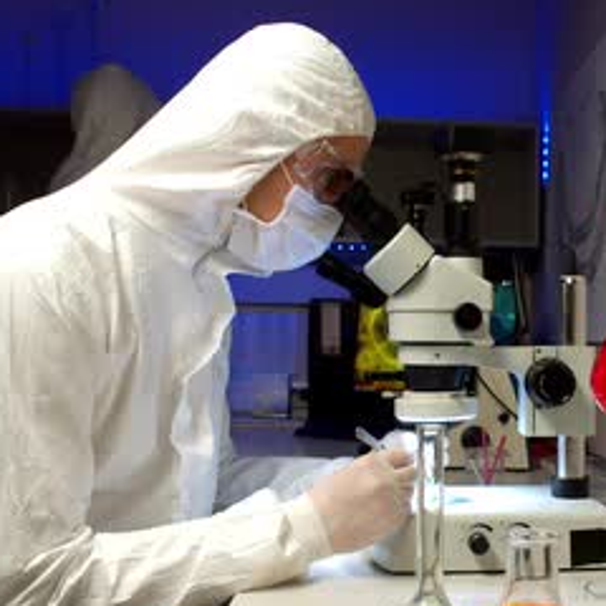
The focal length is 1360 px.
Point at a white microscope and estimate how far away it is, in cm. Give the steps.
Location: (450, 382)
Opposite edges: (364, 185), (561, 564)
Size in the image = √((561 − 364)² + (564 − 185)²) = 427 px
Physical size ≈ 35.8 cm
Distance = focal length × physical size / size in the image = 1360 × 35.8 / 427 = 114.0 cm
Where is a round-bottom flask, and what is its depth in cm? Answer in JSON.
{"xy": [430, 602], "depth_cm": 89.3}
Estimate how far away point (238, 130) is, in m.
1.22
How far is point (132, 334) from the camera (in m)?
1.16
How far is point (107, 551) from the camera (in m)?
1.03
